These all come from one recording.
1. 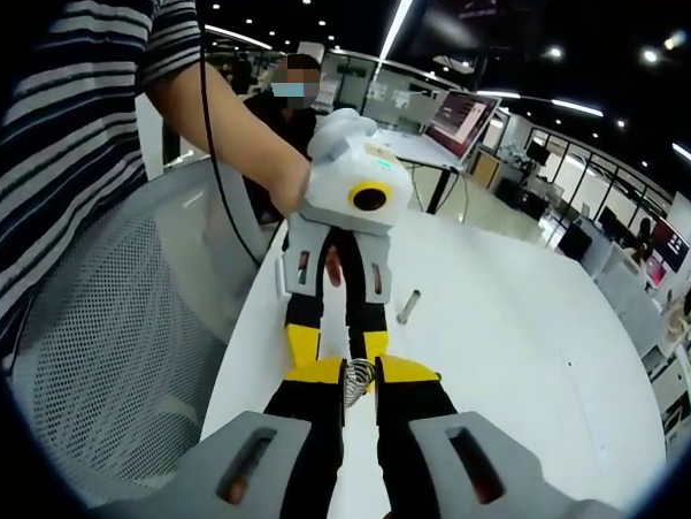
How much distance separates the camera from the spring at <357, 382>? About 119 millimeters
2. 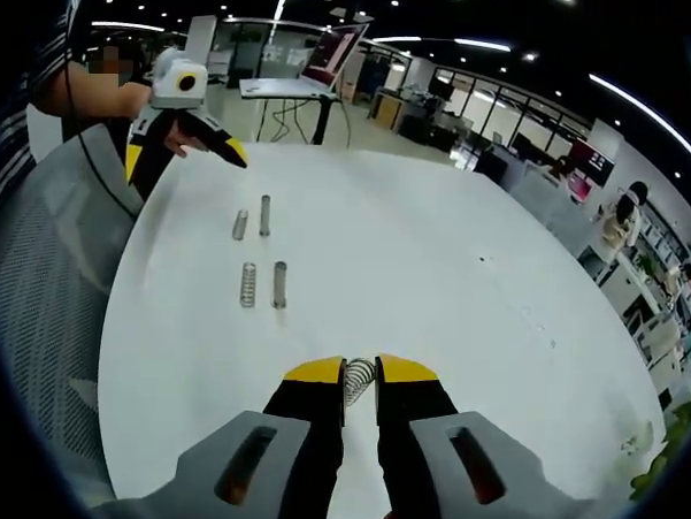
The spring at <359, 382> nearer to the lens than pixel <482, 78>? Yep
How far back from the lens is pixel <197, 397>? About 155 millimeters
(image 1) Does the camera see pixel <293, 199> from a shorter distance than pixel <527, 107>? Yep
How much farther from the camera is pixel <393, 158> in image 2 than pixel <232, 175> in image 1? 423 millimeters
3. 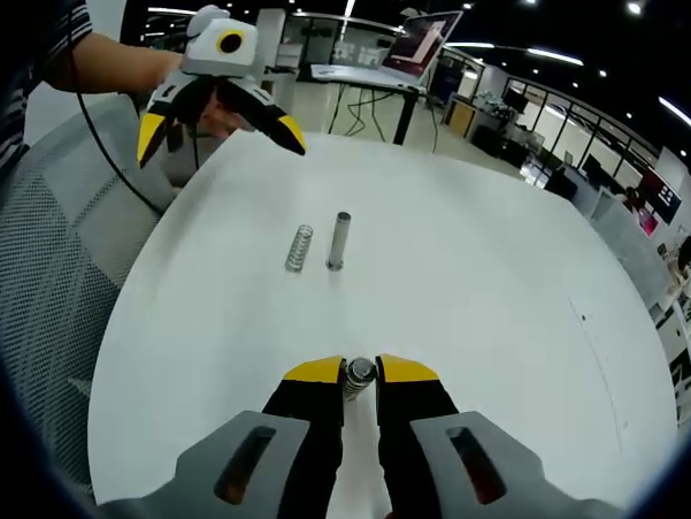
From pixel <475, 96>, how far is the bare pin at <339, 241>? About 5993 millimeters
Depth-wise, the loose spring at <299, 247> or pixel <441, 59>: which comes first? The loose spring at <299, 247>
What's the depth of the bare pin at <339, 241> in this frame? About 207 millimeters
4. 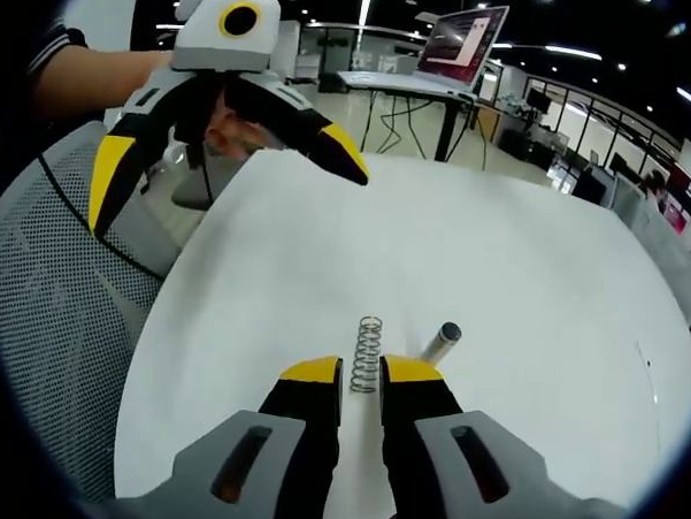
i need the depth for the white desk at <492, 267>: About 224 millimeters
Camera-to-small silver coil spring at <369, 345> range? About 158 millimeters
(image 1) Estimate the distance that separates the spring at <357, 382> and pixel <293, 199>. About 159 millimeters
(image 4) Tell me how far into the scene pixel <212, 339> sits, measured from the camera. About 149 millimeters
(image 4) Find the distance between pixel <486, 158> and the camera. About 3140 millimeters
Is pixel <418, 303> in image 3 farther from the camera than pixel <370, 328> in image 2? Nope
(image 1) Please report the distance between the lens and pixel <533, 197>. About 3939 millimeters
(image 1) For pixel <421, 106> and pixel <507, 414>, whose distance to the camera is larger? Pixel <421, 106>
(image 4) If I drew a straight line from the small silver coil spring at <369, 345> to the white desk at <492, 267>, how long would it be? About 162 millimeters
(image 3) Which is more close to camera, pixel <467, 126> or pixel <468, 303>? Pixel <468, 303>
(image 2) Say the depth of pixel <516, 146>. About 3658 millimeters
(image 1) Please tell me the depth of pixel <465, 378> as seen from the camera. About 269 millimeters
